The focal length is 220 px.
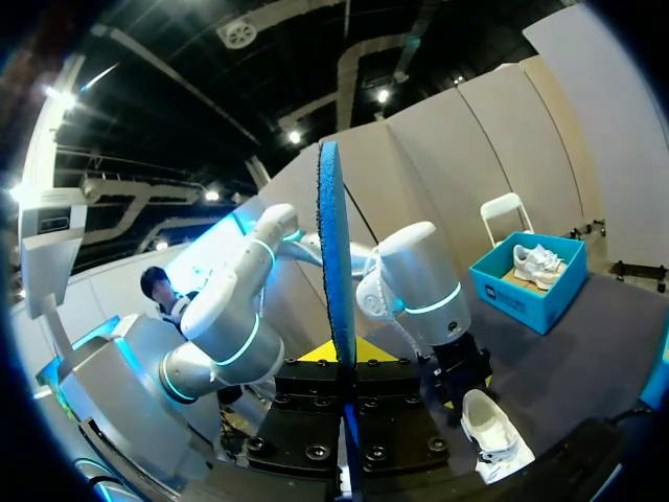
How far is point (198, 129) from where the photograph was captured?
2757 mm

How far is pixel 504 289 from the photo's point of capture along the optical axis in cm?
55.6

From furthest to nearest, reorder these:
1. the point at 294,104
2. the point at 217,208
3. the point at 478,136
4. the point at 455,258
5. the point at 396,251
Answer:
the point at 217,208
the point at 294,104
the point at 455,258
the point at 478,136
the point at 396,251

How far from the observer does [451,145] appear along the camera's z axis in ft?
5.490

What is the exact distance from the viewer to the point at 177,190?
3.541 m

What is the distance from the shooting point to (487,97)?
1.302 metres

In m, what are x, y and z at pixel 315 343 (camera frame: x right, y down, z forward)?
(-0.361, 0.911, 2.186)

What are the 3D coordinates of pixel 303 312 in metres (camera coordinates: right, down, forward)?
(-0.457, 0.549, 2.127)

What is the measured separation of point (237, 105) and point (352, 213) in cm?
334.7

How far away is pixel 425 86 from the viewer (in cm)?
362.8

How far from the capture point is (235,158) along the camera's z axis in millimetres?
4081

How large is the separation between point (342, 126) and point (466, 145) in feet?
12.271

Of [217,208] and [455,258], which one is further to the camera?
[217,208]

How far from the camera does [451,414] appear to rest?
1.330 ft

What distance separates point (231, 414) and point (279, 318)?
63.11 inches

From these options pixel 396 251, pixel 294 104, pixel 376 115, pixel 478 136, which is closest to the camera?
pixel 396 251

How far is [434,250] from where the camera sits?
29.2 centimetres

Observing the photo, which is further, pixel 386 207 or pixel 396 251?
pixel 386 207

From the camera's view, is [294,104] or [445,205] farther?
[294,104]

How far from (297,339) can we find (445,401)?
198.1cm

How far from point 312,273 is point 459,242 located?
1471 millimetres

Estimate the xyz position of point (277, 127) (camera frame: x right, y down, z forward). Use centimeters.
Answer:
(-153.1, -278.0, 392.7)

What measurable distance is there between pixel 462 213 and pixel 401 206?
2.100 ft
